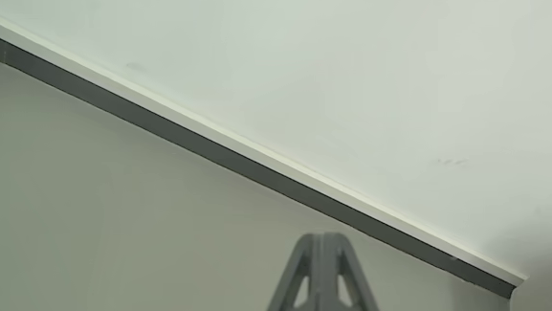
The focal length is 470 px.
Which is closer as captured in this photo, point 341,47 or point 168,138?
point 341,47

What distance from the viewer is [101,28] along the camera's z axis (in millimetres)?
692

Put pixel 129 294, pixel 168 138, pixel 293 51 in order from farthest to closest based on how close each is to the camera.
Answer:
pixel 168 138, pixel 293 51, pixel 129 294

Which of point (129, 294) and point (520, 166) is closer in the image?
point (129, 294)

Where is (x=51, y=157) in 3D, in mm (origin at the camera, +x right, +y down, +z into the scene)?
(-304, 4, 661)

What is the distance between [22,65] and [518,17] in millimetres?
697

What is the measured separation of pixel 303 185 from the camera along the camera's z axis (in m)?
0.774

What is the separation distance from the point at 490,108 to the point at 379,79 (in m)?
0.166

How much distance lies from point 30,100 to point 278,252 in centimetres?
42.5

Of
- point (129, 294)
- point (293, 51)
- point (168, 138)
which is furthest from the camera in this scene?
point (168, 138)

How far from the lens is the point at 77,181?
650mm

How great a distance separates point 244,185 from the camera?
0.782 meters

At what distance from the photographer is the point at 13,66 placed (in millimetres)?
738

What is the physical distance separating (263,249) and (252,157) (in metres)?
0.149

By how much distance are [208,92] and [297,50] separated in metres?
0.149

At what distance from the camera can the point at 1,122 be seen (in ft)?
2.182

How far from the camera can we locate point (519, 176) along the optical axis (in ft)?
2.302

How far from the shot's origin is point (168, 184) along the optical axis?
717 millimetres

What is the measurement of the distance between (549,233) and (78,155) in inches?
30.13

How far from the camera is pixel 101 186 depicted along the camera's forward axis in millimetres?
663

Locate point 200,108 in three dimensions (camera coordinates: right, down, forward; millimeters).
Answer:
(-111, -70, 736)

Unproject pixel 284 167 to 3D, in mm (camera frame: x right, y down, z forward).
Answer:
(17, 20, 752)

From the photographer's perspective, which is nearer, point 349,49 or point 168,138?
point 349,49
